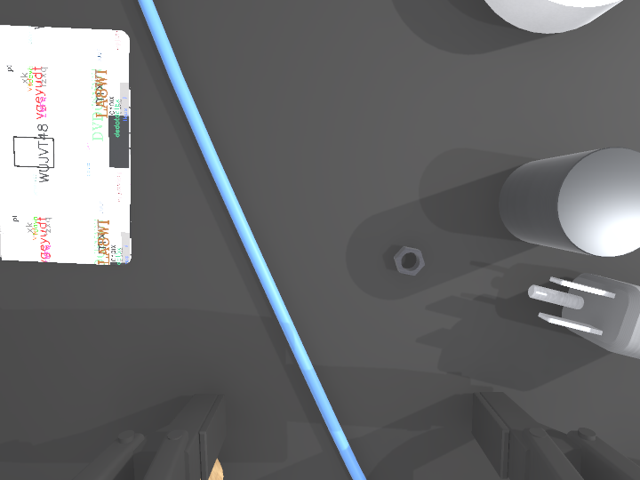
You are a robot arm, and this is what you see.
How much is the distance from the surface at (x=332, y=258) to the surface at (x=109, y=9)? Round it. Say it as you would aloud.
twelve centimetres
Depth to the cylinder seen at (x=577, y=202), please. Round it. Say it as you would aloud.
eleven centimetres
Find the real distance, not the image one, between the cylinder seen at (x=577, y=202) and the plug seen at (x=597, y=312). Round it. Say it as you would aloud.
five centimetres
